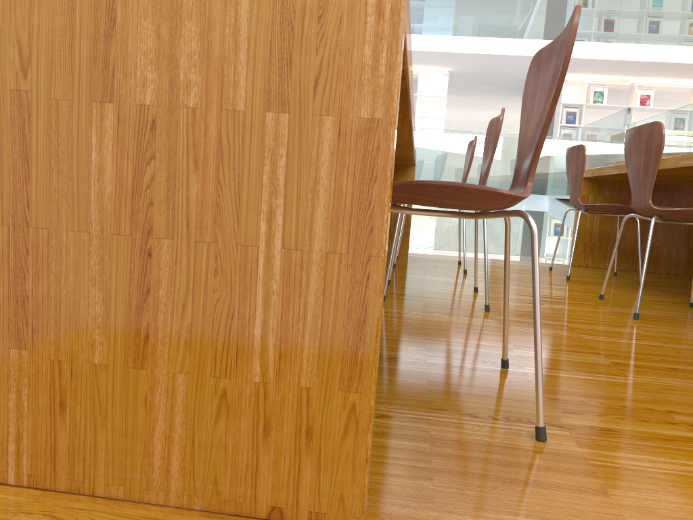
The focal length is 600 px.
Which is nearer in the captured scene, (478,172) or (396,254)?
(396,254)

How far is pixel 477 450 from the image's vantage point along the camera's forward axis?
0.91 metres

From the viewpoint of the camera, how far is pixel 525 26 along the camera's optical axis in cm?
815

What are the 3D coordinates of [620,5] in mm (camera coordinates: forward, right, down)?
(7983, 3641, -3389)

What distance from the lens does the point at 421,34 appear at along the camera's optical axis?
27.3 feet

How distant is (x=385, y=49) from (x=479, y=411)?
0.71m

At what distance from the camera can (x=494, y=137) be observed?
2.20 metres

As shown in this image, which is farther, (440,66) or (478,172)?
(440,66)

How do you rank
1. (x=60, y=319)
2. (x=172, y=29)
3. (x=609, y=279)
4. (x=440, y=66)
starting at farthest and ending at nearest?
(x=440, y=66) → (x=609, y=279) → (x=60, y=319) → (x=172, y=29)

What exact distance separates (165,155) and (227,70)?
113 millimetres

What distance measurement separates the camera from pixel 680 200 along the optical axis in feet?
12.1

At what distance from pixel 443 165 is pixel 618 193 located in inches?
42.9

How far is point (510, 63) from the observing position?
8.63 metres

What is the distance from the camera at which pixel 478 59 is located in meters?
8.53

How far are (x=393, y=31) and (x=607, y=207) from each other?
274cm

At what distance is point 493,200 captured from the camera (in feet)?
3.22

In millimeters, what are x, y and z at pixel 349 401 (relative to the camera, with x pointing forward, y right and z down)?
(654, 3, 154)

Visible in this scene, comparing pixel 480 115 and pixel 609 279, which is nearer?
pixel 609 279

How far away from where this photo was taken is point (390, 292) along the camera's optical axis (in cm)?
231

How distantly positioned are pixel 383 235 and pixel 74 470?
46 cm

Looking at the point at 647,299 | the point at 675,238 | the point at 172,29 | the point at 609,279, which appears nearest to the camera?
the point at 172,29

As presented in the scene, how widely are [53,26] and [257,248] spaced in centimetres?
33

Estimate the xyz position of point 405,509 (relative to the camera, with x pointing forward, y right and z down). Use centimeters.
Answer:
(73, 7, 30)
